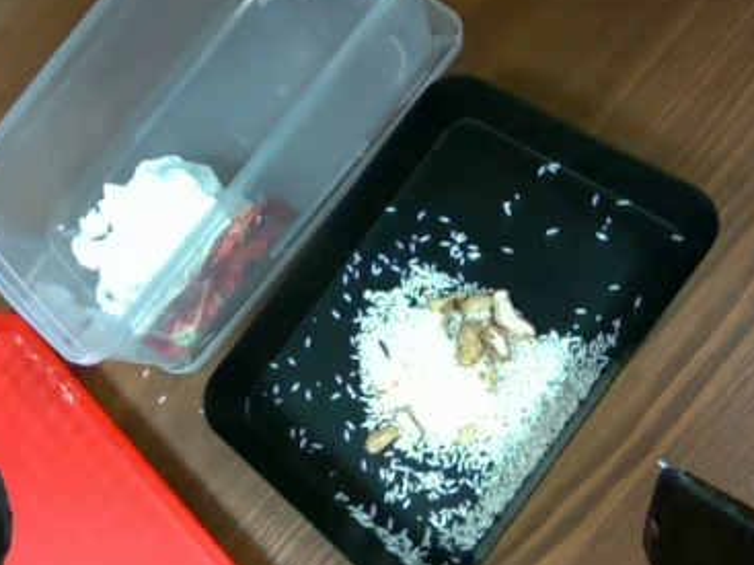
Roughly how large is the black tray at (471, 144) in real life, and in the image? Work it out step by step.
True span ≈ 27.3 cm
Opposite edges: (310, 521), (587, 136)
Span in pixels = √((587 − 310)² + (521 − 136)²) = 474 px
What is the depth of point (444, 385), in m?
0.393
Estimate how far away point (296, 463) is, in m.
0.414
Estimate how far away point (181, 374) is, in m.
0.462
